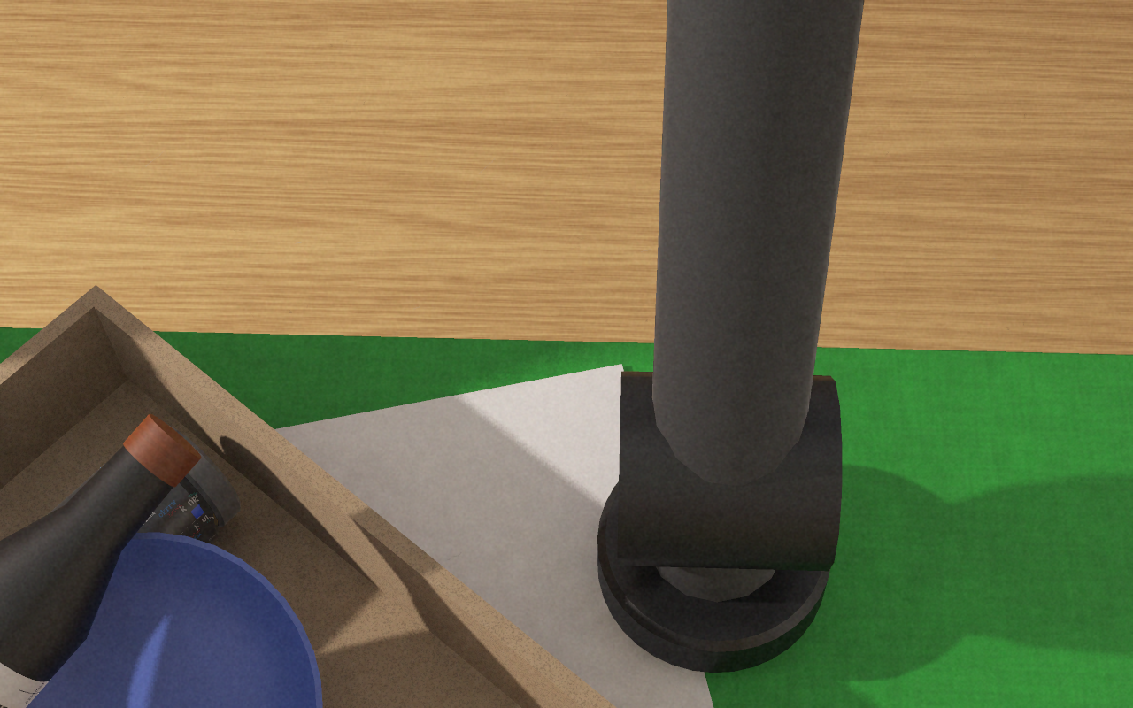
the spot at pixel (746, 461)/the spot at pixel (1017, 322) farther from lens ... spot at pixel (1017, 322)
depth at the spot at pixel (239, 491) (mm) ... 871
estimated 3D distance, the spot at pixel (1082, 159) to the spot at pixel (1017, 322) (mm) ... 227
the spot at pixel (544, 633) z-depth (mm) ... 829
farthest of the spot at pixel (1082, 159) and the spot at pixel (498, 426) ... spot at pixel (1082, 159)
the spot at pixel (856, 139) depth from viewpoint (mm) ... 1779
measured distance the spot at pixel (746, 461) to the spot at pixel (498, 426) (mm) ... 222
